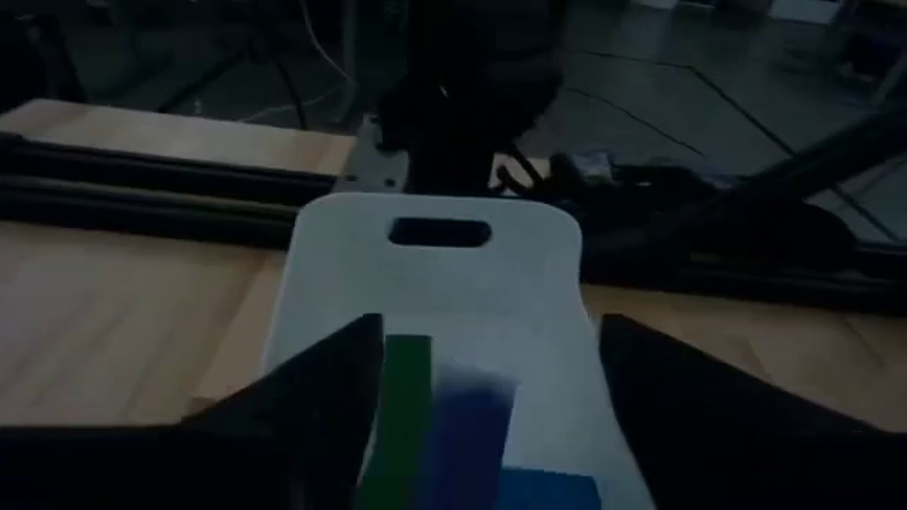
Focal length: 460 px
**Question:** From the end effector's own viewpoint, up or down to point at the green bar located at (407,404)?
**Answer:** down

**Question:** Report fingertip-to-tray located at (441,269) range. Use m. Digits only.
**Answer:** 0.112

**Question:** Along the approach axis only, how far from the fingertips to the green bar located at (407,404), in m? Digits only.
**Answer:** 0.066

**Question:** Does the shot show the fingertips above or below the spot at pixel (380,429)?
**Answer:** above

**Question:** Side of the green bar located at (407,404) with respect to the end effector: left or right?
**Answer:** left

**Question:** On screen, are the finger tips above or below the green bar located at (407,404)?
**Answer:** above

